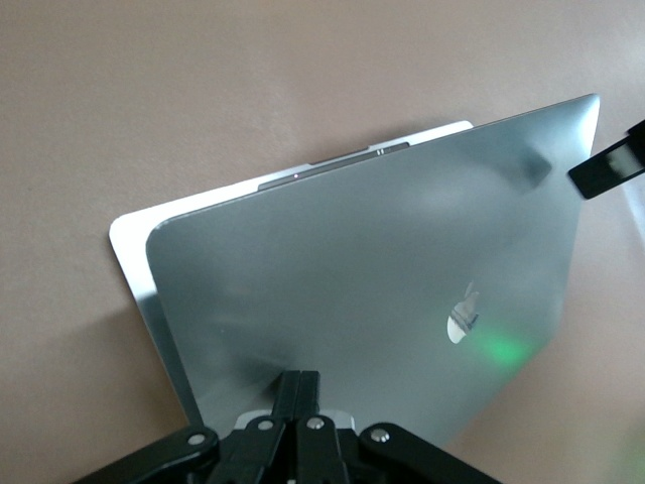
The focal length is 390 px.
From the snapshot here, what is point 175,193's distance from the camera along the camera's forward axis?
216 millimetres

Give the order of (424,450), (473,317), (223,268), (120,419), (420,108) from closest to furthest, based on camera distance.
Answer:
(424,450), (223,268), (120,419), (473,317), (420,108)

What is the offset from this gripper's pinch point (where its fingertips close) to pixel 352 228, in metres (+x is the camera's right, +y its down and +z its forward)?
(0.023, -0.071, 0.019)

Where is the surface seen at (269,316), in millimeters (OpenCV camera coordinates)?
(-24, 29, 164)

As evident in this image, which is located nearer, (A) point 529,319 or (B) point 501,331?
(B) point 501,331

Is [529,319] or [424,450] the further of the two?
[529,319]

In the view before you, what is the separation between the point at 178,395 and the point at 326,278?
3.85 inches

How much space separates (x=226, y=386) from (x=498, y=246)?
20.3 cm

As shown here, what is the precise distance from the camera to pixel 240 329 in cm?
15.8

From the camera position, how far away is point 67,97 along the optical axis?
0.646ft

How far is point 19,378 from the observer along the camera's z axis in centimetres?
17.0

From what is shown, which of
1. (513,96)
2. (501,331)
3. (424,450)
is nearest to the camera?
(424,450)

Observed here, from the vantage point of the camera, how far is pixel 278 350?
0.169m

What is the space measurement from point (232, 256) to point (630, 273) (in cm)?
51.5

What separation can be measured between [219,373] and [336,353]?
0.058 m

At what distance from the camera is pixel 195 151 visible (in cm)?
22.6

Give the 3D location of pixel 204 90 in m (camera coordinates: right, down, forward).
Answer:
(-0.073, -0.094, 0.234)

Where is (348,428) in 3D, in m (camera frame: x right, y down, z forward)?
(0.008, 0.060, 0.129)

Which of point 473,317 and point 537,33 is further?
point 537,33

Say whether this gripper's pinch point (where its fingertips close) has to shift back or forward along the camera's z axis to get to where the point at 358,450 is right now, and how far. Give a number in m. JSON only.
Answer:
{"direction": "back", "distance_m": 0.054}

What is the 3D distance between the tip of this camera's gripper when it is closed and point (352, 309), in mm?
47

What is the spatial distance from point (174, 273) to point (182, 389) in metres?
0.087

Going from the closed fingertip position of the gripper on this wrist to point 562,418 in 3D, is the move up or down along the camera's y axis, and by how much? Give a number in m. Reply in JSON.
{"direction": "down", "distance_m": 0.097}

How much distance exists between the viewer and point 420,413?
0.246 metres

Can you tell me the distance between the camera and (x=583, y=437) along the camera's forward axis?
36.9 centimetres

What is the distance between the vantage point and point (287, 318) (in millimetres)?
170

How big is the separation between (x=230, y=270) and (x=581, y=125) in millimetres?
322
